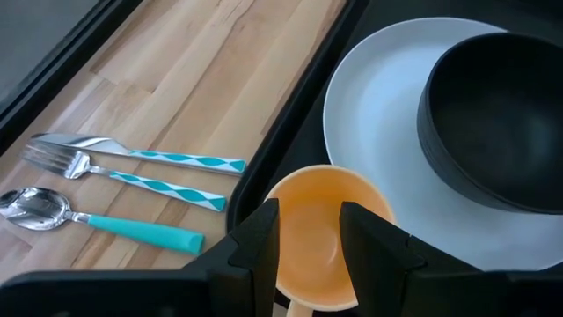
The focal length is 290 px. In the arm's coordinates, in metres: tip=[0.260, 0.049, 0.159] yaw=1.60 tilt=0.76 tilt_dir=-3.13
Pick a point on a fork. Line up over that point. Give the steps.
Fork: pixel (65, 162)
Going straight down, the gripper lands at: (294, 253)
Offset right in the image ≈ -0.231 m
Offset up in the image ≈ 0.088 m
Image right, in the arm's axes = (cos(yaw), sin(yaw)) = (cos(1.60), sin(1.60)) = (-0.029, 1.000)
Image up, in the arm's axes = (-sin(yaw), cos(yaw)) = (-1.000, -0.029)
Move = offset right * image right + offset up * image up = -0.231 * (-0.029, 1.000) + 0.088 * (-1.000, -0.029) = (-0.081, -0.234) m
New position = tip + move = (0.260, 0.049) + (-0.081, -0.234) = (0.179, -0.185) m
Length of the move = sqrt((-0.081)^2 + (-0.234)^2) = 0.248 m
Lined up to begin with (within 0.02 m)? 0.248 >= 0.02, so no
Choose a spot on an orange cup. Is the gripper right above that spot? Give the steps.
Orange cup: pixel (311, 192)
Going straight down, the gripper lands at: (294, 253)
Offset right in the image ≈ 0.010 m
Offset up in the image ≈ 0.034 m
Image right, in the arm's axes = (cos(yaw), sin(yaw)) = (cos(1.60), sin(1.60)) = (-0.029, 1.000)
Image up, in the arm's axes = (-sin(yaw), cos(yaw)) = (-1.000, -0.029)
Move = offset right * image right + offset up * image up = 0.010 * (-0.029, 1.000) + 0.034 * (-1.000, -0.029) = (-0.034, 0.009) m
New position = tip + move = (0.260, 0.049) + (-0.034, 0.009) = (0.226, 0.058) m
Length of the move = sqrt((-0.034)^2 + 0.009^2) = 0.035 m
Lined up (within 0.02 m)? 0.035 >= 0.02, so no
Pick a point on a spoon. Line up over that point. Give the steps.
Spoon: pixel (33, 207)
Going straight down, the gripper lands at: (294, 253)
Offset right in the image ≈ -0.244 m
Offset up in the image ≈ 0.041 m
Image right, in the arm's axes = (cos(yaw), sin(yaw)) = (cos(1.60), sin(1.60)) = (-0.029, 1.000)
Image up, in the arm's axes = (-sin(yaw), cos(yaw)) = (-1.000, -0.029)
Move = offset right * image right + offset up * image up = -0.244 * (-0.029, 1.000) + 0.041 * (-1.000, -0.029) = (-0.034, -0.245) m
New position = tip + move = (0.260, 0.049) + (-0.034, -0.245) = (0.226, -0.196) m
Length of the move = sqrt((-0.034)^2 + (-0.245)^2) = 0.247 m
Lined up to begin with (within 0.02 m)? 0.247 >= 0.02, so no
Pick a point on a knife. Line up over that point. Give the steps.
Knife: pixel (92, 143)
Going straight down, the gripper lands at: (294, 253)
Offset right in the image ≈ -0.208 m
Offset up in the image ≈ 0.108 m
Image right, in the arm's axes = (cos(yaw), sin(yaw)) = (cos(1.60), sin(1.60)) = (-0.029, 1.000)
Image up, in the arm's axes = (-sin(yaw), cos(yaw)) = (-1.000, -0.029)
Move = offset right * image right + offset up * image up = -0.208 * (-0.029, 1.000) + 0.108 * (-1.000, -0.029) = (-0.102, -0.211) m
New position = tip + move = (0.260, 0.049) + (-0.102, -0.211) = (0.158, -0.162) m
Length of the move = sqrt((-0.102)^2 + (-0.211)^2) = 0.234 m
Lined up to begin with (within 0.02 m)? 0.234 >= 0.02, so no
